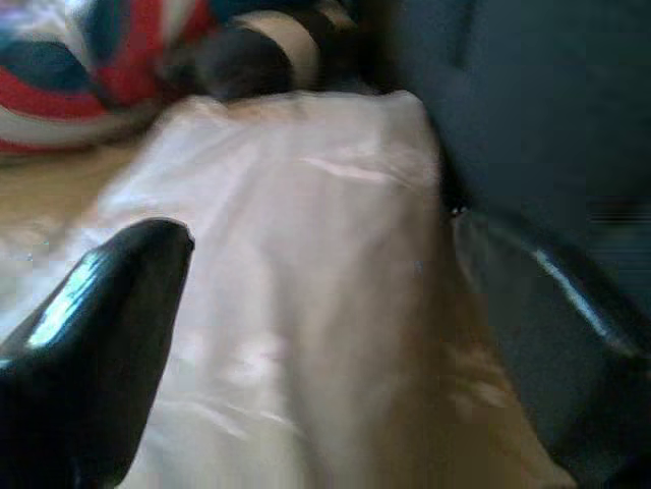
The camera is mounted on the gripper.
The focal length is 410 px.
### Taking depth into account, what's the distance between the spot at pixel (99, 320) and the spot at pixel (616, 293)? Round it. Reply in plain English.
The segment joining the spot at pixel (99, 320) and the spot at pixel (616, 293) has a length of 8 cm.

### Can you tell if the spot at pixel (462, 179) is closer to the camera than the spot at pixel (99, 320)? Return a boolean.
false

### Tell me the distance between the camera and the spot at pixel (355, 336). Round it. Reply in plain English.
The distance from the camera to the spot at pixel (355, 336) is 26 cm.

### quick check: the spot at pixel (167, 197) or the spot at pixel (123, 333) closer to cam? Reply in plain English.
Measured from the camera, the closer of the spot at pixel (167, 197) and the spot at pixel (123, 333) is the spot at pixel (123, 333).

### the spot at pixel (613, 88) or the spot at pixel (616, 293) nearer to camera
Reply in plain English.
The spot at pixel (613, 88) and the spot at pixel (616, 293) differ in depth, and the closer of them is the spot at pixel (616, 293).

